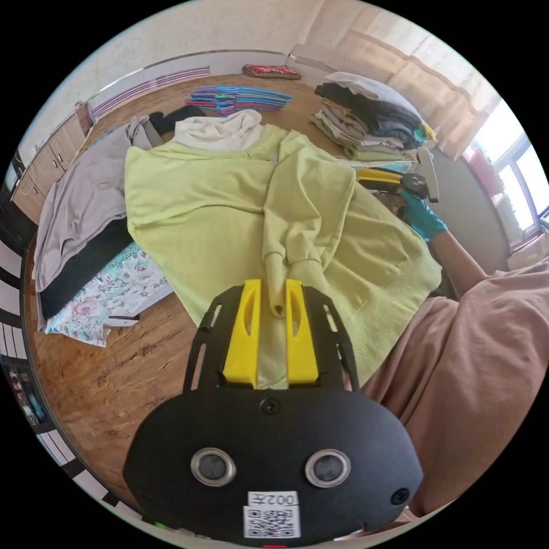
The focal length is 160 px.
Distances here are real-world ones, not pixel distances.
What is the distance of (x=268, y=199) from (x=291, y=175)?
7.9 cm

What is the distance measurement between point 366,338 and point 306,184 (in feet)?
0.98

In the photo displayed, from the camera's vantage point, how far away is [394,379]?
156 mm

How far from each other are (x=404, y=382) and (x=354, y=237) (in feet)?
0.84

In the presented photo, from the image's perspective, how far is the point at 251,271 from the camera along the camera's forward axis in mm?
238

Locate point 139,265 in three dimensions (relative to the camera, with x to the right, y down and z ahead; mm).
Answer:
(-370, -37, 340)

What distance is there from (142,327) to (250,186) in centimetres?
94.6

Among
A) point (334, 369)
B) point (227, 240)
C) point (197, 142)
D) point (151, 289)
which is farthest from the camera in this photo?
point (151, 289)

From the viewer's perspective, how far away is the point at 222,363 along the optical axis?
0.06m

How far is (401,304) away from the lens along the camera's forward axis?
218 mm

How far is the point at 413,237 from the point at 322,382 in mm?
350

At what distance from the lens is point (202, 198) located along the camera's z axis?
10.91 inches

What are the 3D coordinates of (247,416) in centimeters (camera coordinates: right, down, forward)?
(-1.0, 4.6, 4.2)

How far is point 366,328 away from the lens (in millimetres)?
209

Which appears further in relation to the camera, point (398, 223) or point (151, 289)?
point (151, 289)

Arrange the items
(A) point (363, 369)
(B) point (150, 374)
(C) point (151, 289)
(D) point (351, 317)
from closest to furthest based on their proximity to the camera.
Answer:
(A) point (363, 369)
(D) point (351, 317)
(C) point (151, 289)
(B) point (150, 374)

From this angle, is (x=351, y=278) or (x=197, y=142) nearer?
(x=351, y=278)

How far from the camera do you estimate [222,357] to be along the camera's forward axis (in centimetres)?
6.7

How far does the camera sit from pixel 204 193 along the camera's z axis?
288 mm

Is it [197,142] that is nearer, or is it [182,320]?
[197,142]

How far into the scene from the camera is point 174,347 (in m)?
0.72

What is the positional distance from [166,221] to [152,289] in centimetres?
37.6

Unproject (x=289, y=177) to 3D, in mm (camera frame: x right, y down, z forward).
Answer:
(25, -212, 298)
